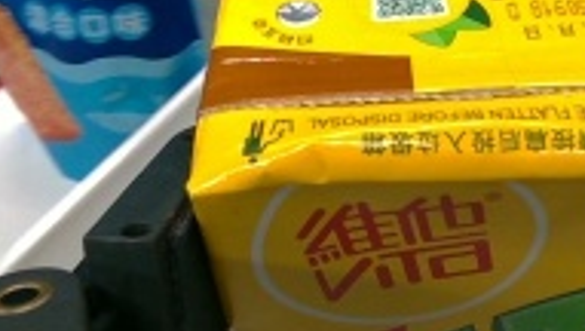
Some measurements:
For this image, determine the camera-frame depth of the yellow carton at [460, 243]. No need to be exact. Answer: 68 millimetres
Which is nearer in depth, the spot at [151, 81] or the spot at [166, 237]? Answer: the spot at [166, 237]
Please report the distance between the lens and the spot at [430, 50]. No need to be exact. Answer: 71 millimetres
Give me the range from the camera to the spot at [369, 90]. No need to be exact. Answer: 68 millimetres
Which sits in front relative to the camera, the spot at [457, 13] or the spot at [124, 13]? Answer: the spot at [457, 13]
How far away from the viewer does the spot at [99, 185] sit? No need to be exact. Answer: 253 millimetres
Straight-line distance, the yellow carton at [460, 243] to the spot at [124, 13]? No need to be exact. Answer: 244 millimetres
